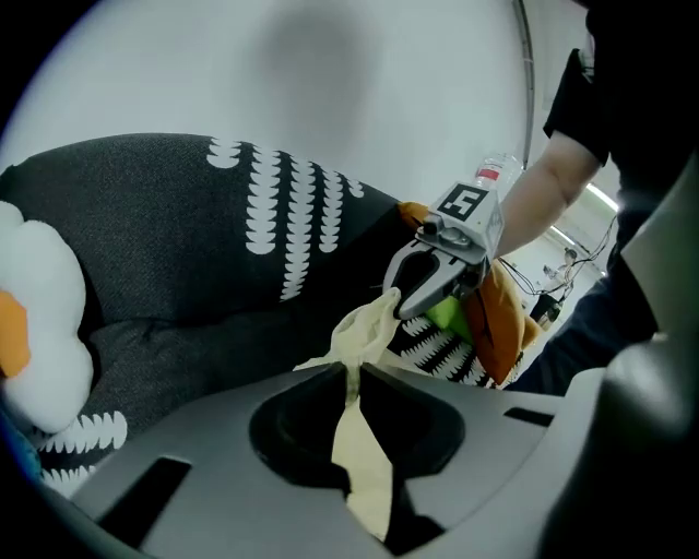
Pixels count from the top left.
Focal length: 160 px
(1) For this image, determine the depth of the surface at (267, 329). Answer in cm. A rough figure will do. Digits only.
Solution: 27
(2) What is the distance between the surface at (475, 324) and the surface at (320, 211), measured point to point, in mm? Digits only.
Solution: 400
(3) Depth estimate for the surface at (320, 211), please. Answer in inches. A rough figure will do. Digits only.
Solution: 12
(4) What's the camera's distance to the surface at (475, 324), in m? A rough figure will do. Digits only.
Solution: 0.30
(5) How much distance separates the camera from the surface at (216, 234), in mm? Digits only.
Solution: 197
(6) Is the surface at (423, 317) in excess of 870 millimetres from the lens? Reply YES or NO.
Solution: NO
